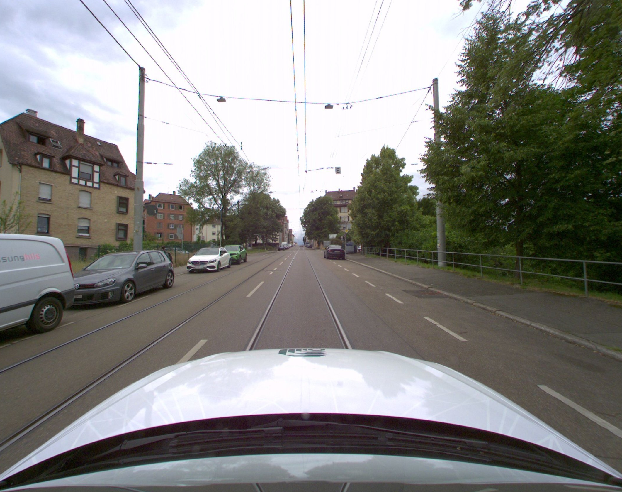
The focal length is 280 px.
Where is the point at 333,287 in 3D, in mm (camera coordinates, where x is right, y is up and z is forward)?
(728, -1405, 9822)

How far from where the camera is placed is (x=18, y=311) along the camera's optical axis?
4649 millimetres

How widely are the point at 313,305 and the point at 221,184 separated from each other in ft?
159

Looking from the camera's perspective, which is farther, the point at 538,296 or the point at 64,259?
the point at 538,296

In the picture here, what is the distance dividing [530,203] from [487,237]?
6.15 feet

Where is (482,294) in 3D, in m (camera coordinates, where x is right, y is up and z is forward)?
(4.90, -1.36, 8.46)

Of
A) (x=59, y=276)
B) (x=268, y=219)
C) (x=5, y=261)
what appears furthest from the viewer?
(x=268, y=219)

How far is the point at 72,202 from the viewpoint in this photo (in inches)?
1117

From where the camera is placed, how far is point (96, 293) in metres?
7.12

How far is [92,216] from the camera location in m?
30.1

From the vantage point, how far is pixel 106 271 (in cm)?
790

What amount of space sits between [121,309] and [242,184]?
4567 centimetres

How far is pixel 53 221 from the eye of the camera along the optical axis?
26830mm

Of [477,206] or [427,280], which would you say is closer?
[477,206]

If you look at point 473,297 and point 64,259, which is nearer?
point 64,259

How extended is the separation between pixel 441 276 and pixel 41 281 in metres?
12.8

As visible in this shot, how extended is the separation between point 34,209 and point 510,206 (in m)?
36.6

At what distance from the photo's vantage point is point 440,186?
1145cm

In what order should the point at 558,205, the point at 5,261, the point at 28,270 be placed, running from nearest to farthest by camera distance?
1. the point at 5,261
2. the point at 28,270
3. the point at 558,205

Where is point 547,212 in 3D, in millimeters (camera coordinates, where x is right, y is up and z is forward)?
(7124, 1014, 8943)

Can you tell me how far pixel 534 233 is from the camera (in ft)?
35.4

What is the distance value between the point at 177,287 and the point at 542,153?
13.3m

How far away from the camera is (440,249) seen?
15.9 metres
